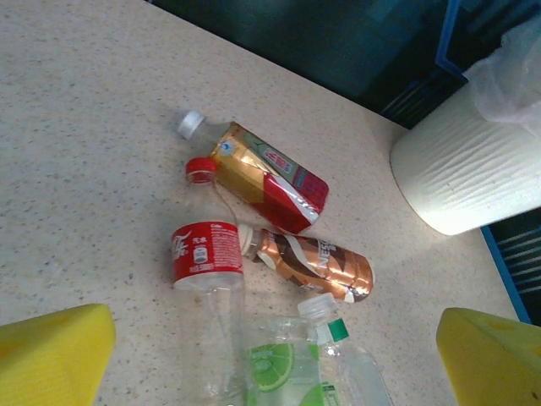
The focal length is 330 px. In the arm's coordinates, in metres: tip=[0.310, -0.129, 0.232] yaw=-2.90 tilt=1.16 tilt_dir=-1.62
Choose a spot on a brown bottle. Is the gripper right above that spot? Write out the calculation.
Brown bottle: pixel (319, 266)
Where the gripper would land: (116, 385)
Offset right in the image ≈ 0.161 m
Offset up in the image ≈ 0.114 m
Image right, in the arm's axes = (cos(yaw), sin(yaw)) = (cos(-2.90), sin(-2.90)) = (-0.971, -0.239)
Image up, in the arm's axes = (-sin(yaw), cos(yaw)) = (0.239, -0.971)
Move = offset right · image right + offset up · image up = 0.161 · (-0.971, -0.239) + 0.114 · (0.239, -0.971) = (-0.129, -0.149) m
Target = tip + move = (0.310, -0.129) + (-0.129, -0.149) = (0.181, -0.278) m
Length of the move = √((-0.129)² + (-0.149)²) = 0.197 m
Lined up (within 0.02 m)? 0.197 ≥ 0.02, so no
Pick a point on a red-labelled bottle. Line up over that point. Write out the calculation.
Red-labelled bottle: pixel (207, 261)
Where the gripper would land: (116, 385)
Offset right in the image ≈ 0.037 m
Offset up in the image ≈ 0.088 m
Image right, in the arm's axes = (cos(yaw), sin(yaw)) = (cos(-2.90), sin(-2.90)) = (-0.971, -0.239)
Image up, in the arm's axes = (-sin(yaw), cos(yaw)) = (0.239, -0.971)
Move = offset right · image right + offset up · image up = 0.037 · (-0.971, -0.239) + 0.088 · (0.239, -0.971) = (-0.015, -0.094) m
Target = tip + move = (0.310, -0.129) + (-0.015, -0.094) = (0.295, -0.223) m
Length of the move = √((-0.015)² + (-0.094)²) = 0.095 m
Lined up already (within 0.02 m)? 0.095 ≥ 0.02, so no
